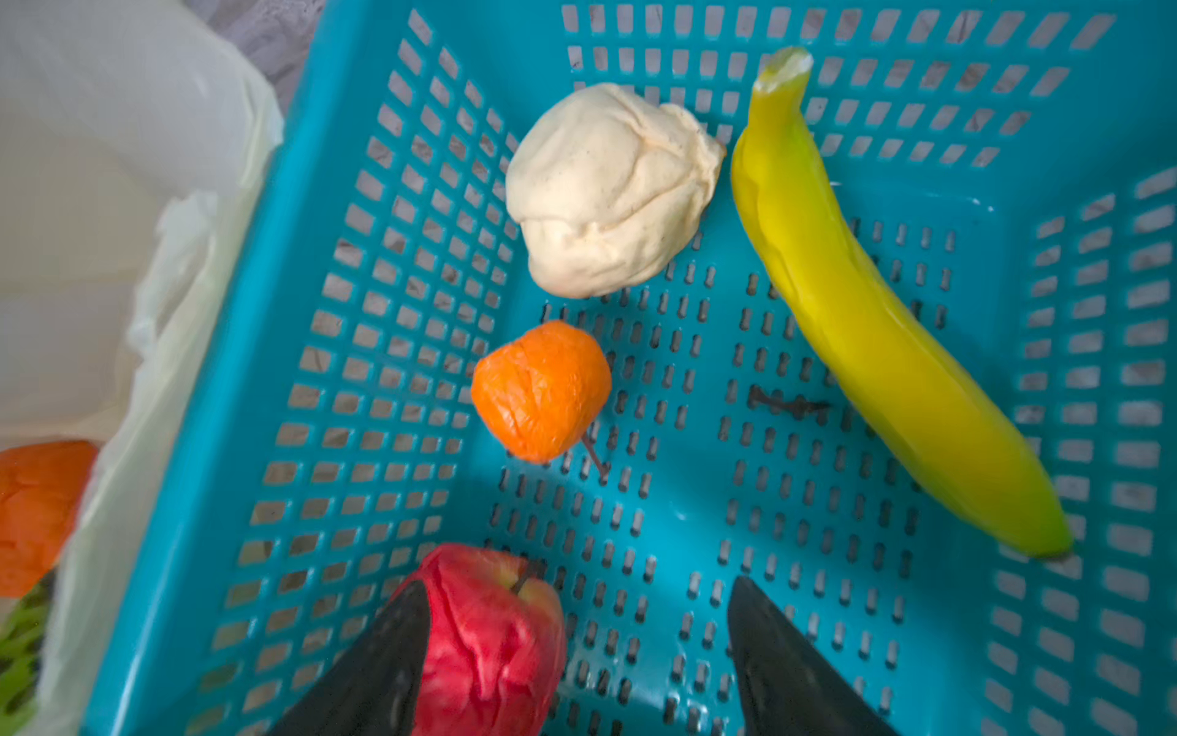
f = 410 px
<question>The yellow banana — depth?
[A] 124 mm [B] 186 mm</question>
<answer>[A]</answer>
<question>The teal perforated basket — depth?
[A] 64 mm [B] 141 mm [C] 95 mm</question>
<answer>[B]</answer>
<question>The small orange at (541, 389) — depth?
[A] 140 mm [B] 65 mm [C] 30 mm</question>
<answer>[A]</answer>
